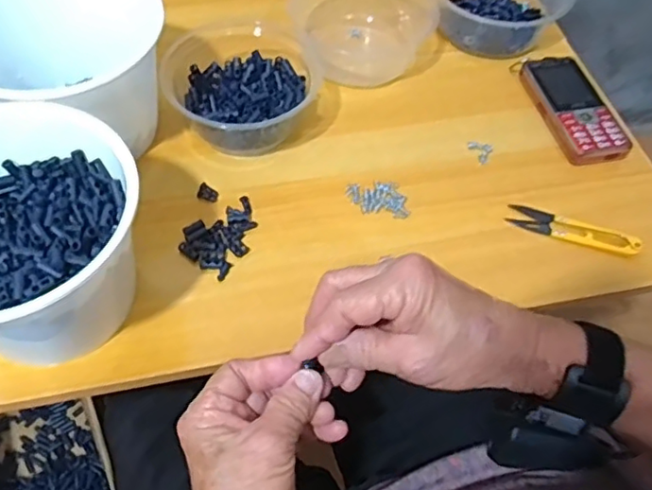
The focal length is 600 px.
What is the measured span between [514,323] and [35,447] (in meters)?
0.78

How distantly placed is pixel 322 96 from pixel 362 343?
309 mm

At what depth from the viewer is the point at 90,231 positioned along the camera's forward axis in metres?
0.40

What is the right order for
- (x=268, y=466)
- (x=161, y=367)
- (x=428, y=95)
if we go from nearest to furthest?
1. (x=268, y=466)
2. (x=161, y=367)
3. (x=428, y=95)

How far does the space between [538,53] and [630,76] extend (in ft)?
2.27

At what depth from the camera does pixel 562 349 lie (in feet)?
1.12

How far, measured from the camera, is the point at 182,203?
1.640 ft

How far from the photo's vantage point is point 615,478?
41.1 centimetres

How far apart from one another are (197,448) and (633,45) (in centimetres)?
112.5

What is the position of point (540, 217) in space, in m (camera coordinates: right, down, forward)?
(0.184, -0.024, 0.522)

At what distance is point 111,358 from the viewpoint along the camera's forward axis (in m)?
0.43

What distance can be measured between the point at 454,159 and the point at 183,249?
0.843 feet

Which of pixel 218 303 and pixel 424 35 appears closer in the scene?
pixel 218 303

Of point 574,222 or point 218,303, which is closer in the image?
point 218,303

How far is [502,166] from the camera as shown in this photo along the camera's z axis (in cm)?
55.2

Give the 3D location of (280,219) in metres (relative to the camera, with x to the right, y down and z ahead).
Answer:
(-0.039, -0.021, 0.501)

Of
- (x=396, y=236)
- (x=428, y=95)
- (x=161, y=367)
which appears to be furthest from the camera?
(x=428, y=95)

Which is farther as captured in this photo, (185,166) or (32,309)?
(185,166)

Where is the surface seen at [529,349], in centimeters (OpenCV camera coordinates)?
(11.4, 5.9, 33.9)

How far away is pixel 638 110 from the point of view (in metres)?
1.31

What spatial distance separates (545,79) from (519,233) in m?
0.18

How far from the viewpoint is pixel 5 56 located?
522mm

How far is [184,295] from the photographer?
0.46 m
